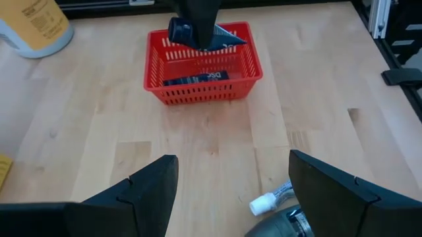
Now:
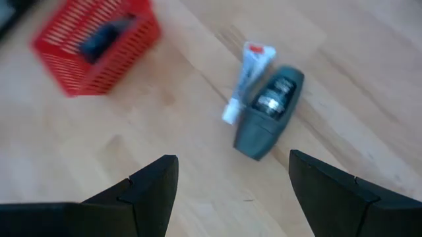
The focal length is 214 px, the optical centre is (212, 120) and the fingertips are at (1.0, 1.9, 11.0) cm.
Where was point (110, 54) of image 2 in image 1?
[201, 84]
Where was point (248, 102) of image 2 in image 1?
[279, 207]
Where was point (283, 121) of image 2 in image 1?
out of view
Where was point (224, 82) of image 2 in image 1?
[269, 173]
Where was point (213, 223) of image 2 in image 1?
out of view
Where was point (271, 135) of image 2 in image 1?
out of view
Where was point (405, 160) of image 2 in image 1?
out of view
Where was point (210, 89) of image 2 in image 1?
[253, 168]
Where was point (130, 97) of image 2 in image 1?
[184, 121]
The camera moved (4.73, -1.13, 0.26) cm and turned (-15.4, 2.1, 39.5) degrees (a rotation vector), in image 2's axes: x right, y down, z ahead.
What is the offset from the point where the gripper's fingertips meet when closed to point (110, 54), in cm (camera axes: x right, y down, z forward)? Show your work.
Same point in image 1: (201, 84)
Lens distortion: small
With the camera's turn undone = (201, 84) rotated by (15.4, -2.1, -39.5) degrees = (150, 45)
Shift in x = 150 − 110 = 40 px
Pixels from centre = 150 − 212 = -62 px
Depth = (focal length × move right − pixels from centre × move ahead) ÷ shift = (214 × 4.73 − (-62) × 0.26) ÷ 40 = (1012.22 − (-16.12)) ÷ 40 = 1028.34 ÷ 40 = 25.7 cm
Right of the camera ≈ -12.4 cm
Down from the camera ≈ -8.1 cm
Offset = (right, down, depth) − fingertips = (-12.4, -8.1, 25.7) − (1.0, 1.9, 11.0) = (-13.4, -10.0, 14.7) cm
Between the fingers? no
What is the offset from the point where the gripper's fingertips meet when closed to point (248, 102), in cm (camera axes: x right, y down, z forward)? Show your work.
Same point in image 1: (279, 207)
Lens distortion: small
With the camera's turn undone = (279, 207) rotated by (15.4, -2.1, -39.5) degrees = (288, 93)
Shift in x = 288 − 248 = 40 px
Pixels from centre = 288 − 212 = 76 px
Depth = (focal length × move right − pixels from centre × move ahead) ÷ shift = (214 × 4.73 − 76 × 0.26) ÷ 40 = (1012.22 − 19.76) ÷ 40 = 992.46 ÷ 40 = 24.8 cm
Right of the camera = (x − centre x) × depth ÷ focal length = (248 − 212) × 24.8 ÷ 214 = 4.2 cm
Down from the camera = (y − centre y) × depth ÷ focal length = (102 − 120) × 24.8 ÷ 214 = -2.1 cm
Offset = (right, down, depth) − fingertips = (4.2, -2.1, 24.8) − (1.0, 1.9, 11.0) = (3.2, -4.0, 13.8) cm
Between the fingers? no
